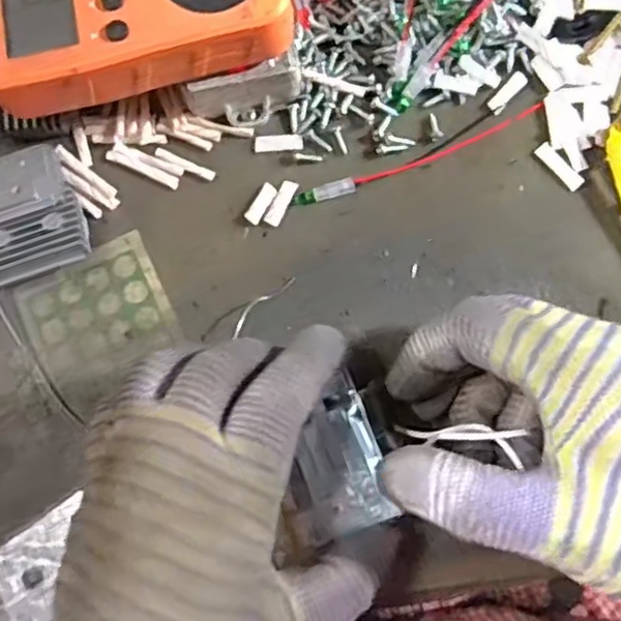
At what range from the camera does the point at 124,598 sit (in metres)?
0.210

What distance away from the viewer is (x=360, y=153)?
0.318m

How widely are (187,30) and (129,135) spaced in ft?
0.234

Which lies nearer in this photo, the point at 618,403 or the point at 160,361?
the point at 618,403

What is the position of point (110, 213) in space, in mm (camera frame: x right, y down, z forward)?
(-92, -45, 315)

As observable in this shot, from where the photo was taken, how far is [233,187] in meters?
0.316

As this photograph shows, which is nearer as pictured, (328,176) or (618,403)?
(618,403)

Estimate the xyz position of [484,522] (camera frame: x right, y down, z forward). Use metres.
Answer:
(0.053, 0.064, 0.222)

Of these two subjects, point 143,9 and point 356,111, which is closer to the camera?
point 143,9

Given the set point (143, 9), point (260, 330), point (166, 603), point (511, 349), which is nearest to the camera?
point (166, 603)

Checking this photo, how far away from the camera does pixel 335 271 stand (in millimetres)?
312

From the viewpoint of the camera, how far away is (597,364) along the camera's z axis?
22.1 cm

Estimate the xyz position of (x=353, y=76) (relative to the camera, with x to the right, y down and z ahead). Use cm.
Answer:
(2.0, -11.1, 32.1)

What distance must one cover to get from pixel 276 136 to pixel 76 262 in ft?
0.351

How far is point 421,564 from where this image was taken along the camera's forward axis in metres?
0.292

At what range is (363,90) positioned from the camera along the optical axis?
320 mm

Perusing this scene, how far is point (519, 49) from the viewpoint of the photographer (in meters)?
0.325

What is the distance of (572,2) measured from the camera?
1.073 ft

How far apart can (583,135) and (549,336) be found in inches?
5.38

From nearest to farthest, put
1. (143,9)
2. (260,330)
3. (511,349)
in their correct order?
(511,349) → (143,9) → (260,330)

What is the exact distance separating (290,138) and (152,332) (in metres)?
0.109

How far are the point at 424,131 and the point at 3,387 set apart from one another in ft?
0.721

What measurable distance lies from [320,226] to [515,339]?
0.374 feet
